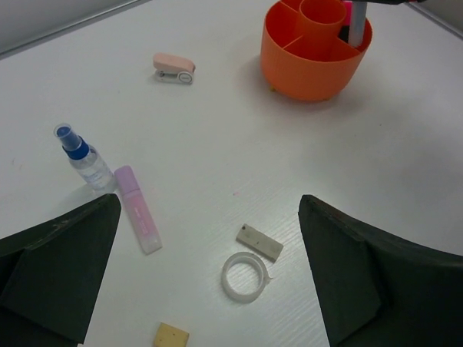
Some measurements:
If the robot pushed the beige eraser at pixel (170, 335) sideways toward the blue-capped bottle at pixel (84, 159), would it push to the right or left, as seen by the camera?
(A) right
(B) left
B
Suppose something hits the blue-capped bottle at pixel (84, 159) on the side opposite the beige eraser. Does the blue-capped bottle at pixel (84, 159) move left or right in the image?
(A) left
(B) right
B
Would a line sliding down from the top of the photo reach the blue-capped bottle at pixel (84, 159) before the beige eraser?
(A) no
(B) yes
B
